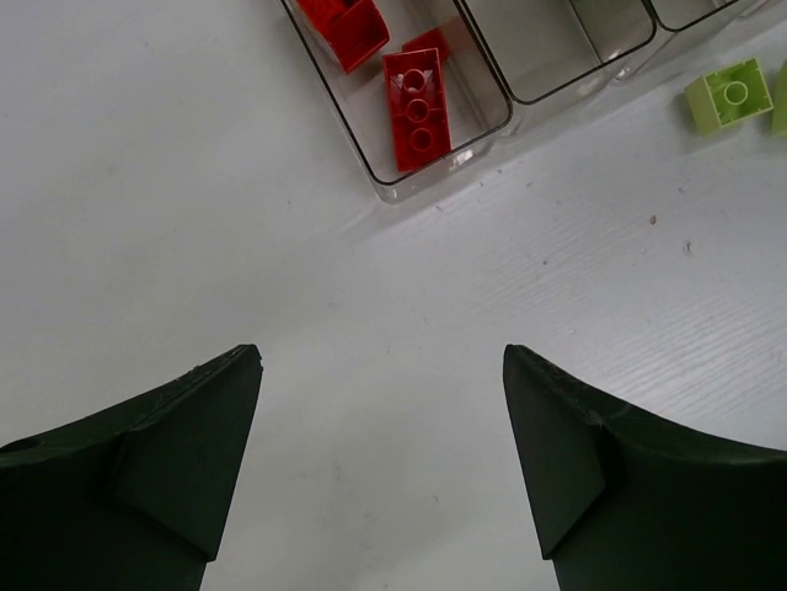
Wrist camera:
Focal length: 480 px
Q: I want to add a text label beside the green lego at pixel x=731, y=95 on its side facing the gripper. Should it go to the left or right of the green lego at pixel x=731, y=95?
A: Left.
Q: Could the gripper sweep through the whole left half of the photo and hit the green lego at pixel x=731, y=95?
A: No.
